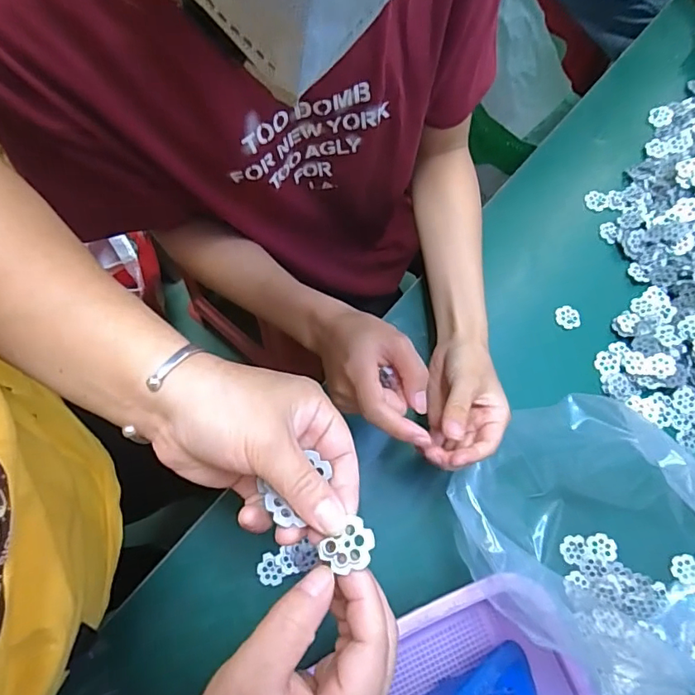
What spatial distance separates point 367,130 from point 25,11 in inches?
9.49

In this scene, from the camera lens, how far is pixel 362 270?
0.653 metres

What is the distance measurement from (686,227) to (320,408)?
499 mm

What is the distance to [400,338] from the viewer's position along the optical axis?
0.375 meters

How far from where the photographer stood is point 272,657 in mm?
202

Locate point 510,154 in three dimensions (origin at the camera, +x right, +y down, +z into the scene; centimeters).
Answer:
(26.3, -31.3, 80.8)

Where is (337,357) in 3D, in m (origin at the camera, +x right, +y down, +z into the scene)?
(-0.008, 0.008, 0.371)

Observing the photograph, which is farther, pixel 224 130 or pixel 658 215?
pixel 658 215

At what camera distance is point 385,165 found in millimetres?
461

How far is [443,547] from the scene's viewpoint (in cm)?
45.6

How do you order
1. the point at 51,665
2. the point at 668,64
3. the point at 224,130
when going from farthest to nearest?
1. the point at 668,64
2. the point at 224,130
3. the point at 51,665

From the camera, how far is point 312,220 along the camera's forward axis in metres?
0.524

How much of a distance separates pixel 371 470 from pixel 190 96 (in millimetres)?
342

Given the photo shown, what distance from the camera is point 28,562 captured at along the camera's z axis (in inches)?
9.82

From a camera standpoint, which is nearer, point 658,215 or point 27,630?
point 27,630

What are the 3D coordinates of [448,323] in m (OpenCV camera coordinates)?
(0.091, -0.022, 0.454)

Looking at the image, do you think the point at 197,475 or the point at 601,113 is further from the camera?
the point at 601,113

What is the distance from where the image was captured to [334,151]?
0.433m

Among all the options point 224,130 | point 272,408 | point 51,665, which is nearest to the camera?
point 272,408

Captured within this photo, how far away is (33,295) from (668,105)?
28.07 inches

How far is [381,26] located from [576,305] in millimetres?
355

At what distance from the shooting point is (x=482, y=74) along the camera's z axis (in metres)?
0.429

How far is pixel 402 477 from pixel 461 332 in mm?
153
